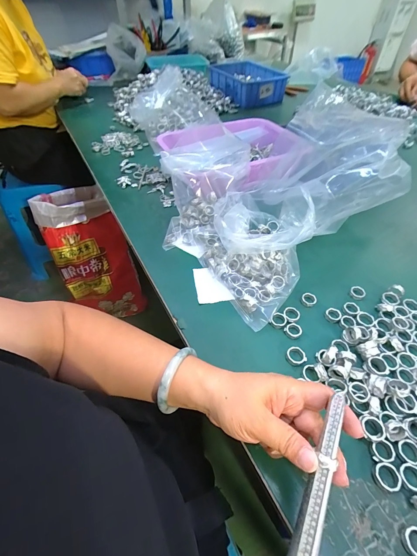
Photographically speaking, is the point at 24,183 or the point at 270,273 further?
the point at 24,183

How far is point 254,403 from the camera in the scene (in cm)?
22.3

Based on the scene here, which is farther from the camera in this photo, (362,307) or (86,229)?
(86,229)

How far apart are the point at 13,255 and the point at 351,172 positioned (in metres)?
1.751

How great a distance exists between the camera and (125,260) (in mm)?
1087

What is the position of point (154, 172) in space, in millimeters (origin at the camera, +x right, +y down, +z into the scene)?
(-130, -256, 639)

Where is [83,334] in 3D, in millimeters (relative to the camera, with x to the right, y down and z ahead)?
(-132, 60, 279)

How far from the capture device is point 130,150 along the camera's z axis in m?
0.724

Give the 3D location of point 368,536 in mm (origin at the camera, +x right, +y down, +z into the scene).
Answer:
(136, 220, 225)

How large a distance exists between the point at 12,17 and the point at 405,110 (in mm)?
1144

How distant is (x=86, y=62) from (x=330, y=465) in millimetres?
1431

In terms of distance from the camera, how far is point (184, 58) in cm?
127.7

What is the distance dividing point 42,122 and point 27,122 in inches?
2.11

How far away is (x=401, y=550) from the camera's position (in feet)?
0.721

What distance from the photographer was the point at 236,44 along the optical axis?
4.816 ft

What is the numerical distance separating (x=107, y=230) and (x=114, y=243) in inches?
2.21

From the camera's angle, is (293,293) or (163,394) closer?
(163,394)

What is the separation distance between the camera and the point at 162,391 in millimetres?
254

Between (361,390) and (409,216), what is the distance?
16.69 inches

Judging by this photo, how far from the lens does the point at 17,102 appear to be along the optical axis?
2.507 feet

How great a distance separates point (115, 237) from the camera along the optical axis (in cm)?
102.7

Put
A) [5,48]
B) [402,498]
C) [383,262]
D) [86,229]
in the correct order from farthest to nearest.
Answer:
[86,229], [5,48], [383,262], [402,498]

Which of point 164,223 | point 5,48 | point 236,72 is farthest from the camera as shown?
point 236,72
